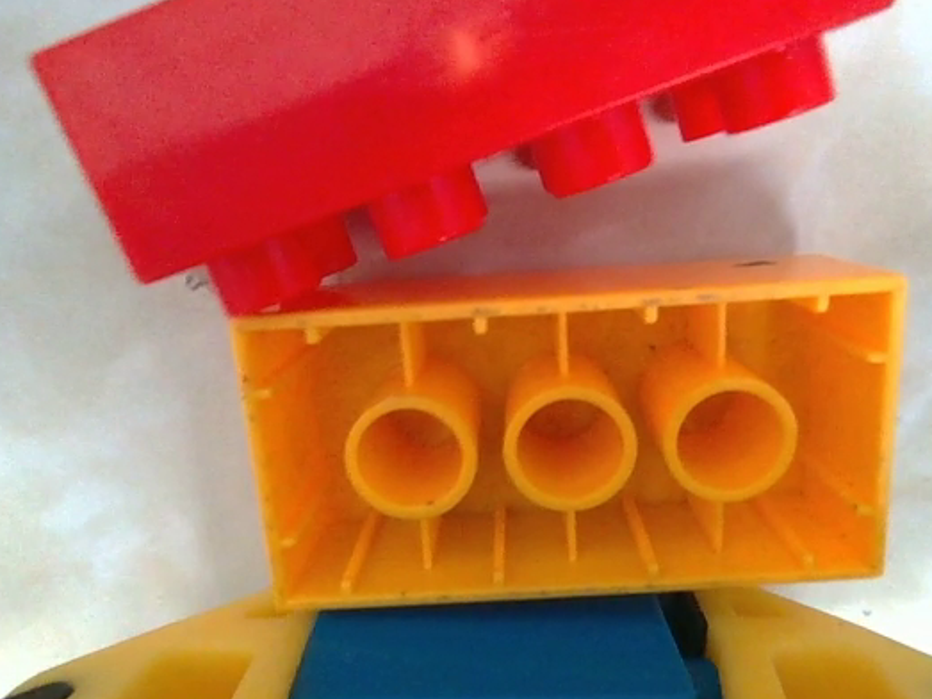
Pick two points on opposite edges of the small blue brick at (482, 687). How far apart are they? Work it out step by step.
Physical size: about 3.6 cm
Edges: (293, 687), (694, 687)
Apparent size = 694 - 293 = 401 px
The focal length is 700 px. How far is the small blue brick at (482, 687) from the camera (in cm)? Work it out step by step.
Depth = focal length * physical size / apparent size = 700 * 3.6 / 401 = 6.3 cm
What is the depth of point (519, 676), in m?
0.065
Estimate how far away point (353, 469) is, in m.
0.071
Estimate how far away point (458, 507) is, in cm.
8.5
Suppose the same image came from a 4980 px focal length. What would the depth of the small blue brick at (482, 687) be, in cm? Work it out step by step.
Depth = focal length * physical size / apparent size = 4980 * 3.6 / 401 = 44.7 cm
